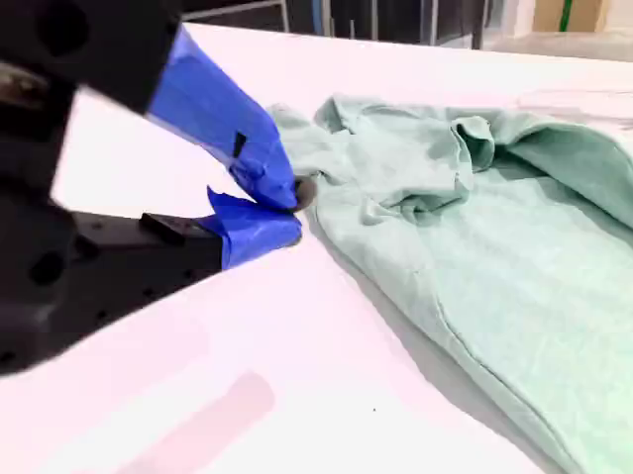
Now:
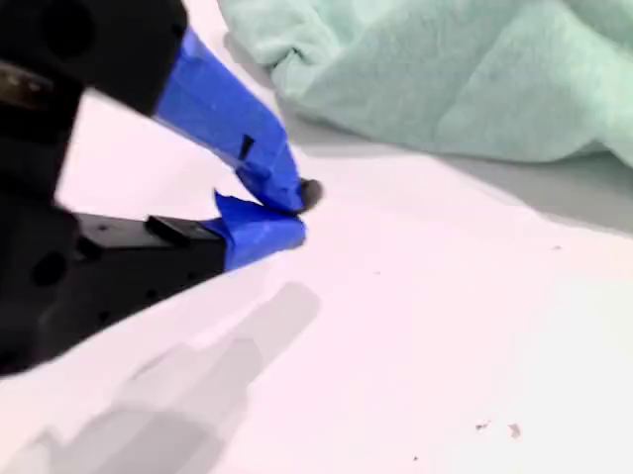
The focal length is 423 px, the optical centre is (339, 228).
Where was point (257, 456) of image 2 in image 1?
out of view
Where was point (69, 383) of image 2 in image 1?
[44, 424]
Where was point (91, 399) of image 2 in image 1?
[66, 444]
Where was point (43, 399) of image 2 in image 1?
[10, 440]
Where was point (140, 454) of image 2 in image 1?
out of view
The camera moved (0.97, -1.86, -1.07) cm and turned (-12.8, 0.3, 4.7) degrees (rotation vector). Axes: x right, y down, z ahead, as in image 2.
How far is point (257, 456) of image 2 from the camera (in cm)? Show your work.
Same point in image 1: out of view, so can't triangulate
Depth ≈ 12.4 cm
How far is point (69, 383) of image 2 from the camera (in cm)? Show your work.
Same point in image 1: (44, 424)
Lens distortion: too large to triangulate
Depth ≈ 15.0 cm
